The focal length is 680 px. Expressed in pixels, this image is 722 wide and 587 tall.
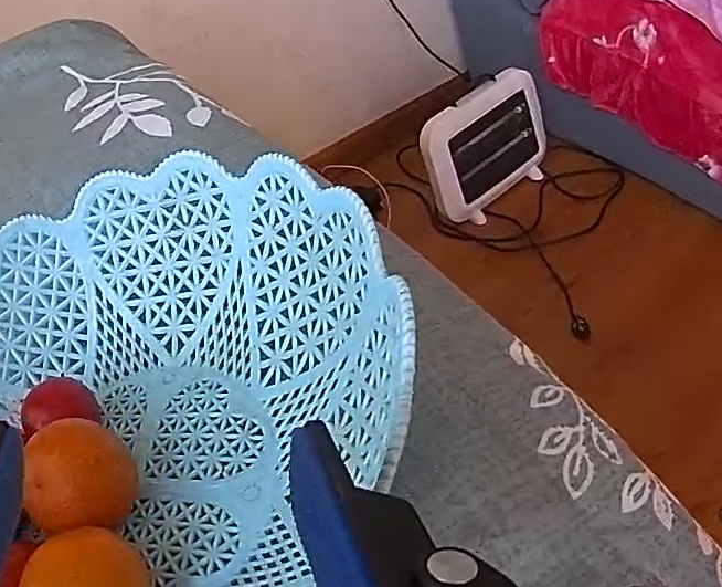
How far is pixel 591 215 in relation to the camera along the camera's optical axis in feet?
4.489

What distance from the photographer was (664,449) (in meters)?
0.976

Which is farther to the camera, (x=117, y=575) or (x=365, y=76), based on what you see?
(x=365, y=76)

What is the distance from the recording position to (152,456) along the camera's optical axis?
218 mm

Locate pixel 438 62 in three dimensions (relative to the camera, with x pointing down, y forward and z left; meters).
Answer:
(-0.579, 1.679, -0.223)

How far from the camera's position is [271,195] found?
0.733 ft

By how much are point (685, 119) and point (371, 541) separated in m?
1.270

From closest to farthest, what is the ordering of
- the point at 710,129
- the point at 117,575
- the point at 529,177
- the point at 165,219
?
the point at 117,575, the point at 165,219, the point at 710,129, the point at 529,177

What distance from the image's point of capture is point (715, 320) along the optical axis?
1.109 m

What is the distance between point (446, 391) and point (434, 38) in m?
1.571

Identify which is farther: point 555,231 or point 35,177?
point 555,231

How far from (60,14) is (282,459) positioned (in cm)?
122.1

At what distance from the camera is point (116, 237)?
255mm

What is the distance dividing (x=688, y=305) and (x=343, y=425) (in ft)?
3.744

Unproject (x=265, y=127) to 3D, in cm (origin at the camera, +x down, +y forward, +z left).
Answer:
(-37.5, 150.3, 20.8)

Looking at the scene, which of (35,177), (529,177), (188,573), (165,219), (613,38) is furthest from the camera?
(529,177)

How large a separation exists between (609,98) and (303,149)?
72.6 cm

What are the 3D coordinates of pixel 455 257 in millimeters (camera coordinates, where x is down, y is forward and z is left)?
(-72, 1386, -196)

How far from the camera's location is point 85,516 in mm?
181

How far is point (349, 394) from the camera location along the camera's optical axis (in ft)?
0.628

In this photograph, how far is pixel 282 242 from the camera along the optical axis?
225 mm

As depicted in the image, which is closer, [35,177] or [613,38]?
[35,177]

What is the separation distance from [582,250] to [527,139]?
28.6 centimetres
